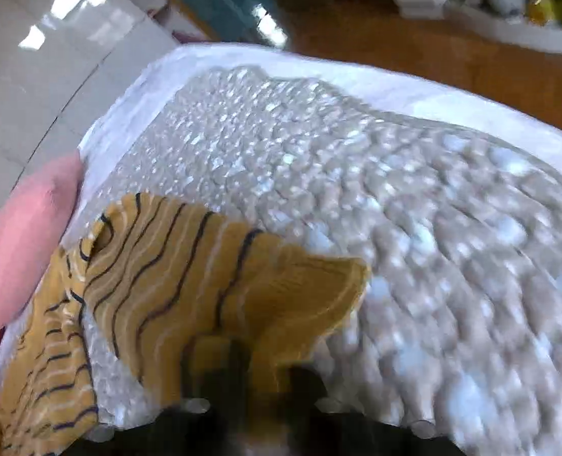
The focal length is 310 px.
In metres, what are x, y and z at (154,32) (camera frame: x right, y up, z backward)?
(-0.744, 1.254, -1.553)

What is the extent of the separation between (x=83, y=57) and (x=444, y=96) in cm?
201.6

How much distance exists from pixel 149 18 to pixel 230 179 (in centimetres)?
196.8

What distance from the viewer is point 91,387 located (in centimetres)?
20.4

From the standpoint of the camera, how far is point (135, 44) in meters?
1.524

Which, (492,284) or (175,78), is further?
(175,78)

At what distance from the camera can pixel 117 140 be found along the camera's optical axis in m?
0.607

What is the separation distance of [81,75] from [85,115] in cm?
26.7

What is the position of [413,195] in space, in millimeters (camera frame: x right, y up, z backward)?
(68, 18, -148)

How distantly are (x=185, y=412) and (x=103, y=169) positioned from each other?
1.994 feet

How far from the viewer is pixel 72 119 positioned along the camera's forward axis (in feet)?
5.015

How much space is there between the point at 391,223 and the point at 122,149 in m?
0.543

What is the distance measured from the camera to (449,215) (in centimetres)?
13.1

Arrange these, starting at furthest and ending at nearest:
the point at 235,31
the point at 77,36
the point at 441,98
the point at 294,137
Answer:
the point at 235,31
the point at 77,36
the point at 294,137
the point at 441,98

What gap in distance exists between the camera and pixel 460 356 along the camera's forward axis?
97 millimetres

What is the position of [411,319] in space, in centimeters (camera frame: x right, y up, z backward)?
(5.4, -3.6, -11.7)

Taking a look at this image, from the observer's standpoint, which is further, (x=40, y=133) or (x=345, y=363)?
(x=40, y=133)

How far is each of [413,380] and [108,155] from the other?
688mm

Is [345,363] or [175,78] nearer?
[345,363]

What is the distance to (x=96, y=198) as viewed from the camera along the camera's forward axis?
46.5 cm

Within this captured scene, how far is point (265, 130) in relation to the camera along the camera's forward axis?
0.847ft

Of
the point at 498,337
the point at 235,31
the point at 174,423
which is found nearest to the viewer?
the point at 174,423

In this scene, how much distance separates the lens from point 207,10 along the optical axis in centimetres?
222.6
